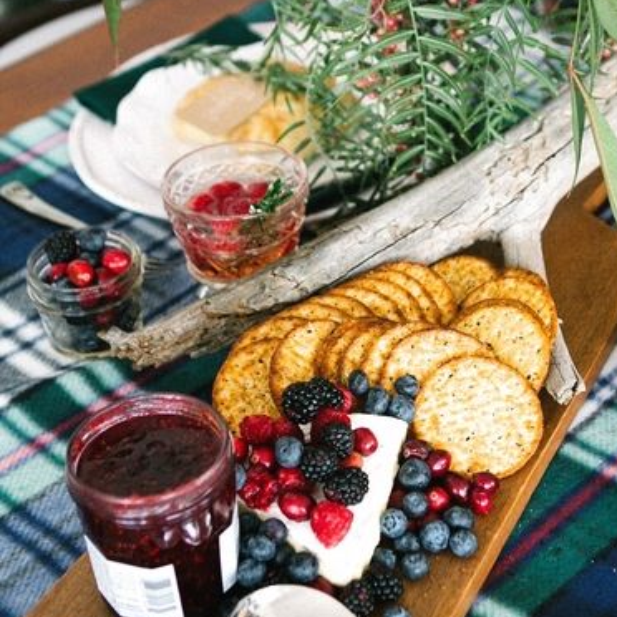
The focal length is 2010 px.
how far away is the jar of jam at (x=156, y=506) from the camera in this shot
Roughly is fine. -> About 36 inches from the camera.
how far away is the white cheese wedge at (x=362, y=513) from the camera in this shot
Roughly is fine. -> About 38 inches from the camera.
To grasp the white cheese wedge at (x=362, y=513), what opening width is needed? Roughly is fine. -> Probably around 2 inches.
